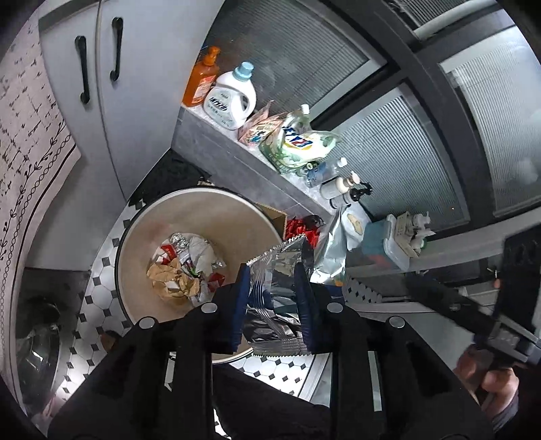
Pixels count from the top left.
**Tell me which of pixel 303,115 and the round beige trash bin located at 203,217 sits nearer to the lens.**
round beige trash bin located at 203,217

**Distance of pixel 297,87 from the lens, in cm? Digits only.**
57.5

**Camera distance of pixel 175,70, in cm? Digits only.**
38.8

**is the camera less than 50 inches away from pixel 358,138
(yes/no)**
yes

